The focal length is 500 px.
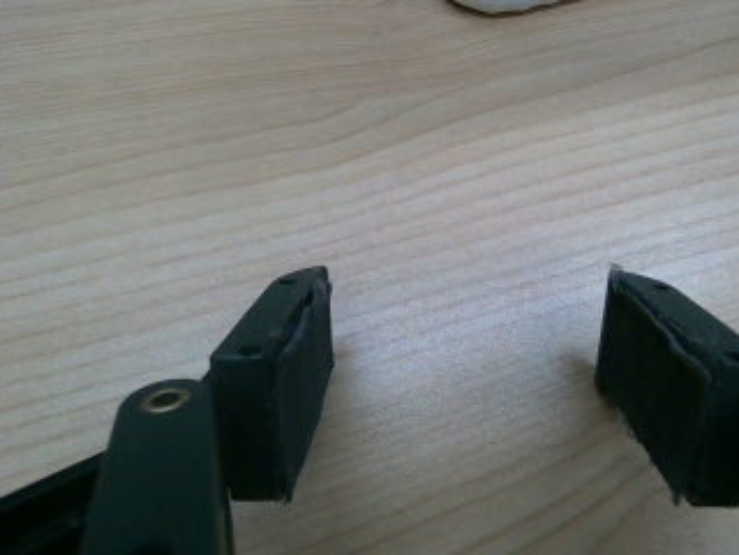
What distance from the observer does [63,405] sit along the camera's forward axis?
0.111 meters

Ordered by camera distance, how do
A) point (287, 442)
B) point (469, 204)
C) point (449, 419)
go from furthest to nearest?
point (469, 204) > point (449, 419) > point (287, 442)

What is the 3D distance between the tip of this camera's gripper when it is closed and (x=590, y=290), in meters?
0.031

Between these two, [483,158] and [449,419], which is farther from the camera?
[483,158]

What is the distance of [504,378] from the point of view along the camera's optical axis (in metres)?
0.105

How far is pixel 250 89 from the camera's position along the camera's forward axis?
15.6cm

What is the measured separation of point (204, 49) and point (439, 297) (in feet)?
0.380

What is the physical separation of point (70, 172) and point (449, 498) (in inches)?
5.06

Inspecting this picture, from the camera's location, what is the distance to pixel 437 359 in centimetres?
10.8

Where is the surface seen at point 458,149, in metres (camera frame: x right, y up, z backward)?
(0.025, 0.036, -0.138)

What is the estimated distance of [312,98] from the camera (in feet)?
0.499

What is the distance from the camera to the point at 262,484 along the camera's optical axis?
7.2cm

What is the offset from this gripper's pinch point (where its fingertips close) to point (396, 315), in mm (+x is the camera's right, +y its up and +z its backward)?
(-15, -1, -2)

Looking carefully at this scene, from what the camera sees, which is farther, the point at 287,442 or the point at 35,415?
the point at 35,415

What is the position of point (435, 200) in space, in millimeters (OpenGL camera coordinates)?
(17, 20, -130)

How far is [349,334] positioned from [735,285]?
0.301ft

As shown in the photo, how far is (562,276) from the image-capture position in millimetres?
116

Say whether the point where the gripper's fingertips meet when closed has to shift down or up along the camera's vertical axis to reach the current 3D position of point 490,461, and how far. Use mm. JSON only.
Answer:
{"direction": "down", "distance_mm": 29}

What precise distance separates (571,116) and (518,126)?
0.016 m

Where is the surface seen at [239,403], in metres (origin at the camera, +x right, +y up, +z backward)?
(-0.017, -0.017, -0.069)

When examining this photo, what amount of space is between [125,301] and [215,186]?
0.122ft

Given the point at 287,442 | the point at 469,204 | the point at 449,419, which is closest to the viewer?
the point at 287,442

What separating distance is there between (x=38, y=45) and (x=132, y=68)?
35mm

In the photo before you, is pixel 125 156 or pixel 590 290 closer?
pixel 590 290

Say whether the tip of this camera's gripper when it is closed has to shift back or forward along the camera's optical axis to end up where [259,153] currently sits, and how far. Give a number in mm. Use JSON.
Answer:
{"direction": "forward", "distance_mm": 30}

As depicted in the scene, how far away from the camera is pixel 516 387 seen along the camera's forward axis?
103 millimetres

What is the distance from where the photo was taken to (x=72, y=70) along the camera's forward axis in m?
0.165
